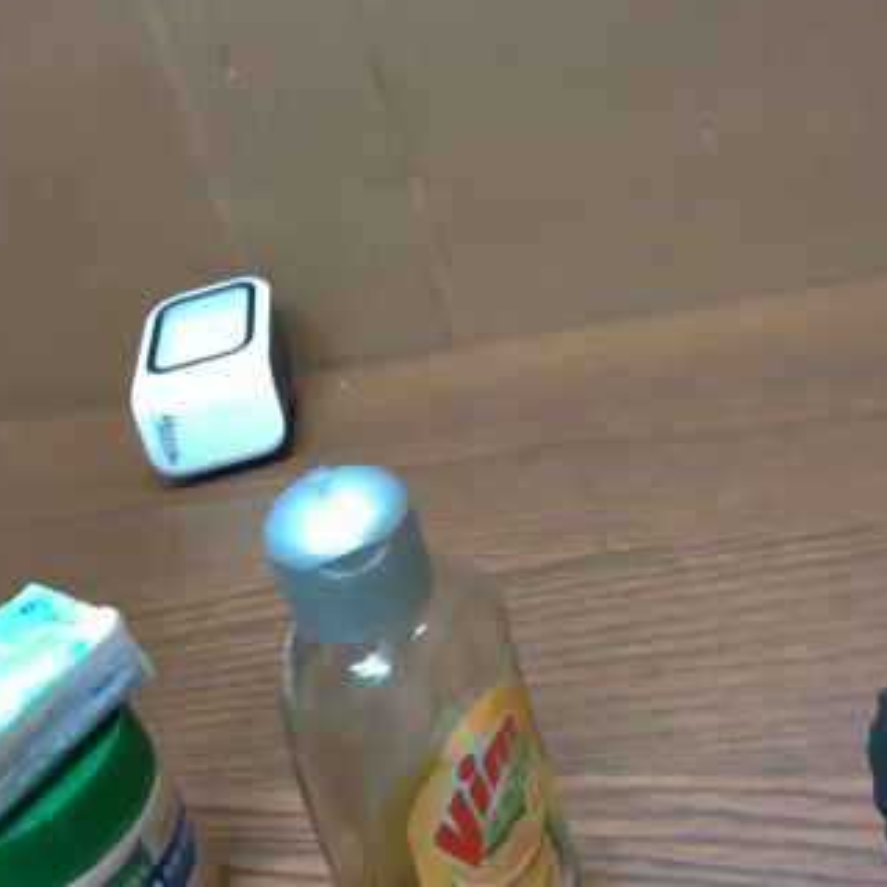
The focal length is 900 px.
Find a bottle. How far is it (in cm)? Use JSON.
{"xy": [411, 730], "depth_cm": 18.5}
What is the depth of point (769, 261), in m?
0.579
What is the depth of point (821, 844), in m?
0.260
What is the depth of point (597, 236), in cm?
59.6
